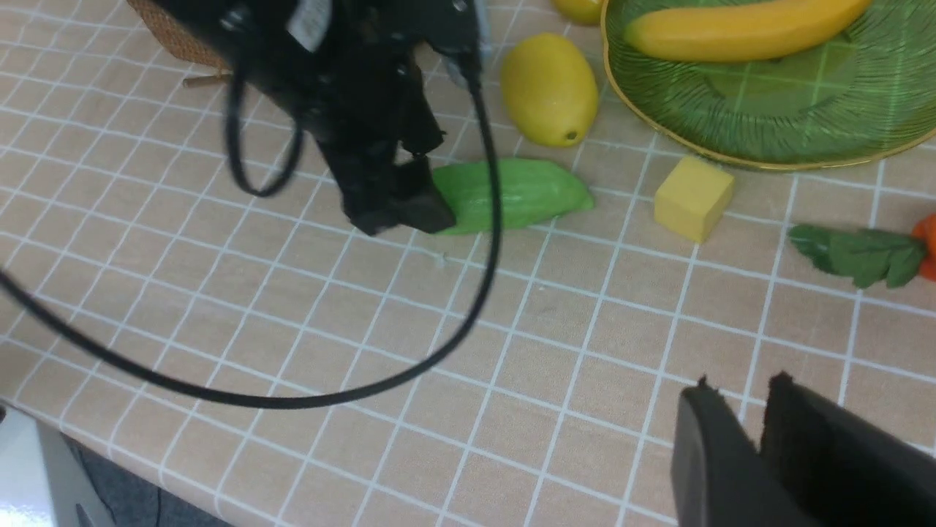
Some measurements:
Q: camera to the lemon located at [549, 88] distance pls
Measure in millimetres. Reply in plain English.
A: Relative to the camera, the lemon located at [549, 88] sits at a depth of 450 mm.
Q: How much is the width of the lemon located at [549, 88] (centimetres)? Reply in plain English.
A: A grasp on the lemon located at [549, 88] requires a jaw opening of about 6.5 cm.
